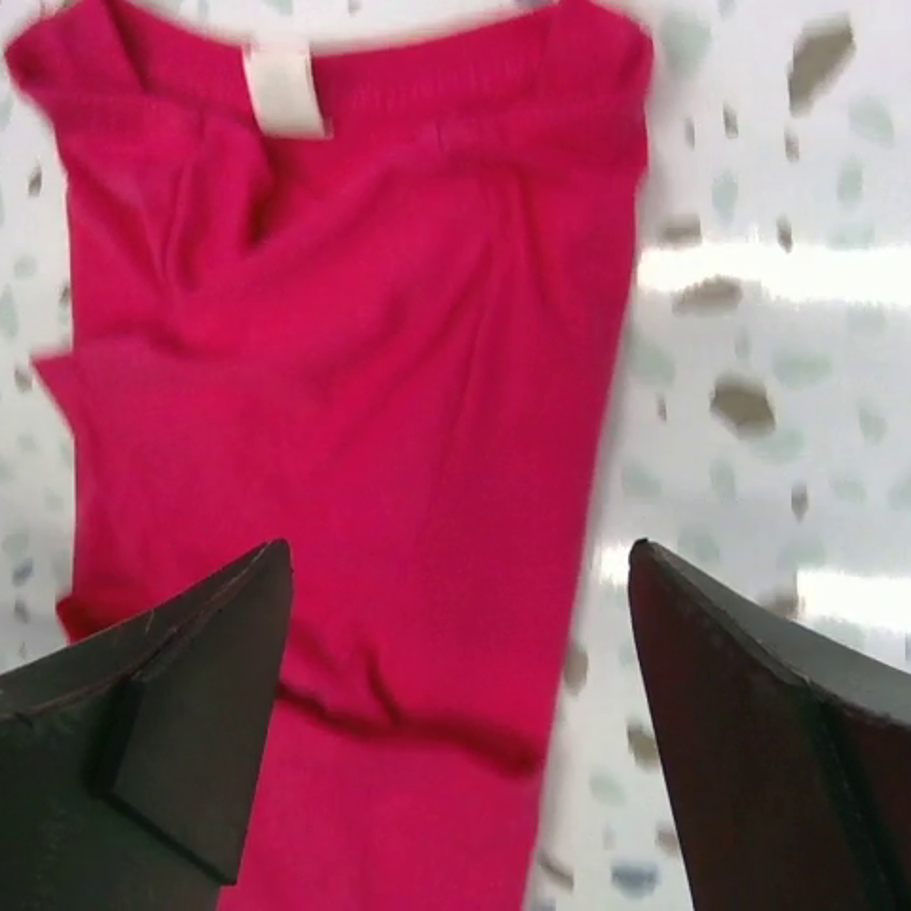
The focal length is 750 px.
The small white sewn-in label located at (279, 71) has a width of 2.2 cm.
